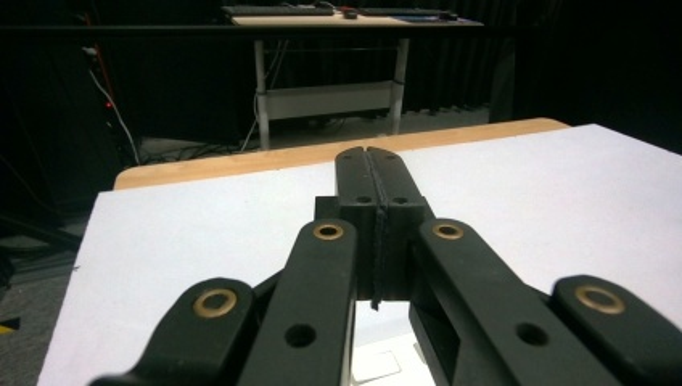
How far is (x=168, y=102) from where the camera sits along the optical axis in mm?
1788

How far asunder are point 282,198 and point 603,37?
135.9 cm

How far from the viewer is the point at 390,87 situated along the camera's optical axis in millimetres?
2237

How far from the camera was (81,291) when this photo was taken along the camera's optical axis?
0.911ft

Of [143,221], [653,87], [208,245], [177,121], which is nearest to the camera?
[208,245]

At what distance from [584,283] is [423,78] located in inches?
106.70

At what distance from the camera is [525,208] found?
41.2cm

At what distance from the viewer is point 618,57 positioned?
45.05 inches

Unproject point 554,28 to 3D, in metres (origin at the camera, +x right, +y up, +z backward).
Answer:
(0.848, 0.658, -1.378)

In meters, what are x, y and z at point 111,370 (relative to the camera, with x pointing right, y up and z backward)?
(-0.147, -0.114, -0.222)

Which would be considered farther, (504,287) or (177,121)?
(177,121)

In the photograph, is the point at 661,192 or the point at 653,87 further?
the point at 653,87

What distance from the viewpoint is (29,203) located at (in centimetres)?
136.3

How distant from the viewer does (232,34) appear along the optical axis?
1.236 metres

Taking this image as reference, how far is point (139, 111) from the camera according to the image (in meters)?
1.776

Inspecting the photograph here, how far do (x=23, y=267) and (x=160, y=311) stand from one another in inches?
56.17

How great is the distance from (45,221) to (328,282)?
182.6 cm

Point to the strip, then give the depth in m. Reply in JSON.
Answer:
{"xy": [378, 364], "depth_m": 0.207}
